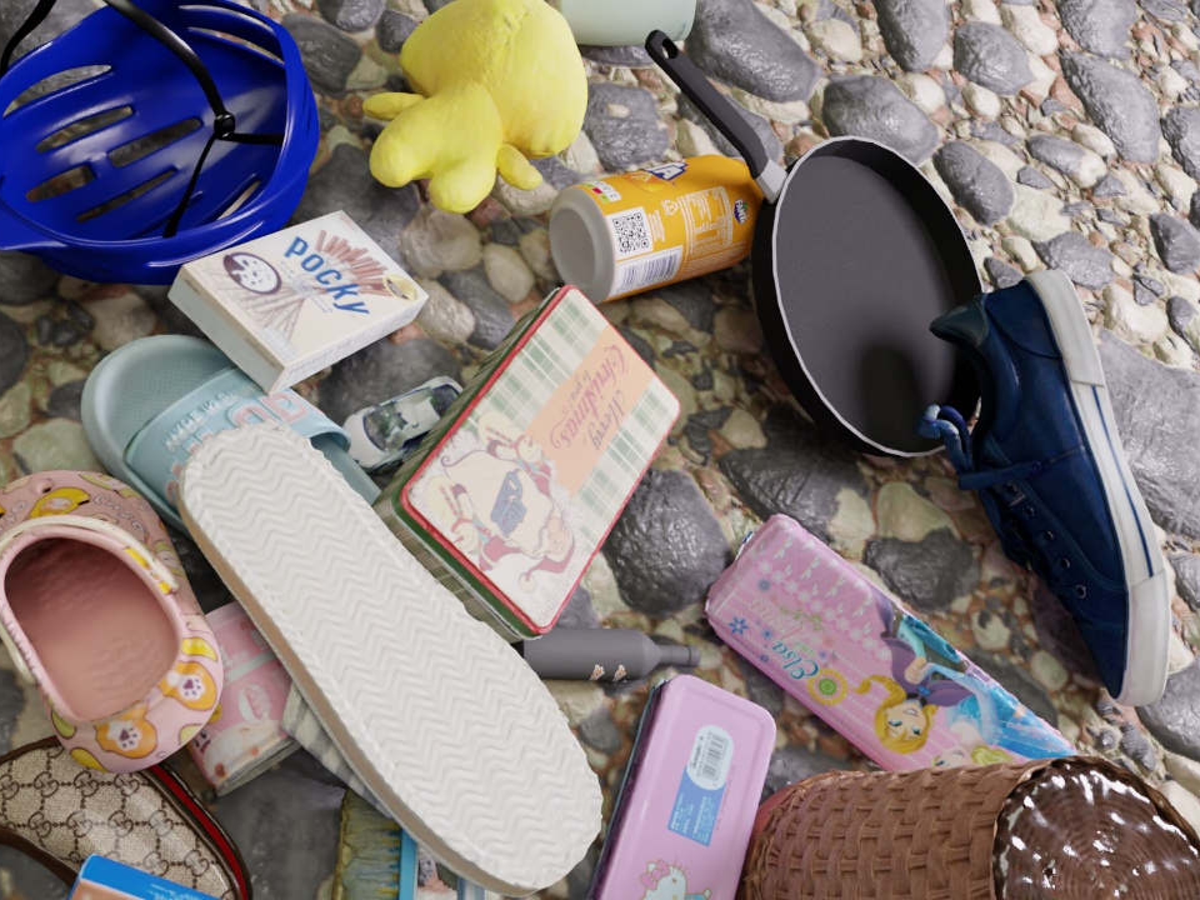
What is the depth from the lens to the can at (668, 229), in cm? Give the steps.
Opposite edges: (551, 255), (762, 194)
Real size across the line of sight: about 14.9 cm
Size in pixels = sqrt((762 - 551)^2 + (255 - 194)^2) = 220 px
Focal length: about 1150 px
Distance = focal length * real size / size in pixels = 1150 * 14.9 / 220 = 77.9 cm
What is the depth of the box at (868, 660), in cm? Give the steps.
Opposite edges: (766, 520), (1064, 757)
Real size across the line of sight: about 23.7 cm
Size in pixels = sqrt((1064 - 766)^2 + (757 - 520)^2) = 381 px
Distance = focal length * real size / size in pixels = 1150 * 23.7 / 381 = 71.5 cm
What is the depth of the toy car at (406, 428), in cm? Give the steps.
Opposite edges: (347, 438), (463, 388)
Real size across the line of sight: about 7.6 cm
Size in pixels = sqrt((463 - 347)^2 + (438 - 388)^2) = 126 px
Distance = focal length * real size / size in pixels = 1150 * 7.6 / 126 = 69.4 cm
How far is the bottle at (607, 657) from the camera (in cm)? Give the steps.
Opposite edges: (518, 651), (699, 657)
Real size across the line of sight: about 10.6 cm
Size in pixels = sqrt((699 - 518)^2 + (657 - 651)^2) = 181 px
Distance = focal length * real size / size in pixels = 1150 * 10.6 / 181 = 67.3 cm
